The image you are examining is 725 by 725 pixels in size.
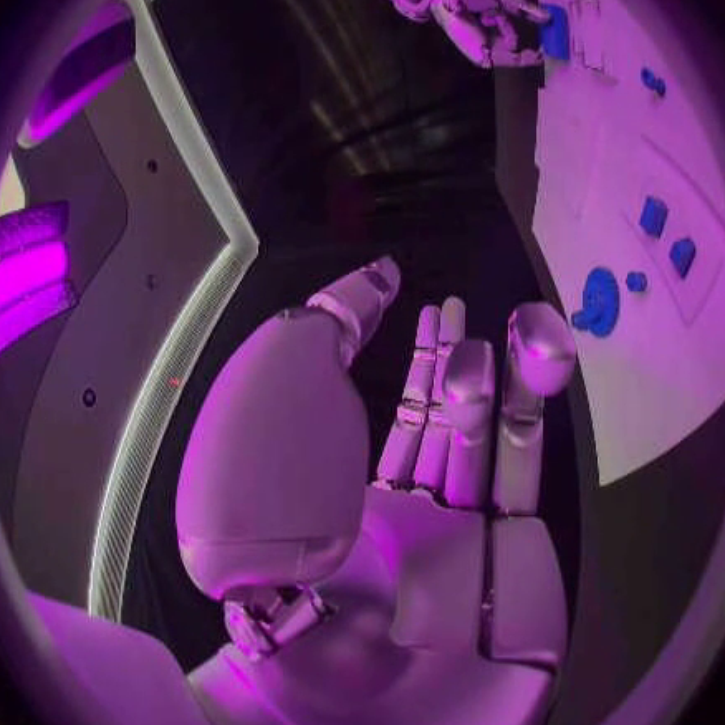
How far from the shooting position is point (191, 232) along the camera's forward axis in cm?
130.2

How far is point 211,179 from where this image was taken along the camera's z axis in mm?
1318

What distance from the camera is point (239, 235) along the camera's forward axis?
167.6 cm

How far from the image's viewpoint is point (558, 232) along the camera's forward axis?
0.248 meters

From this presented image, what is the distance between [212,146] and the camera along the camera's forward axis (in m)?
1.244

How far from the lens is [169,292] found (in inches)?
49.58

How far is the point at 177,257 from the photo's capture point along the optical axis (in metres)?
1.258

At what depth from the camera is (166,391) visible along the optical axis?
1311 mm
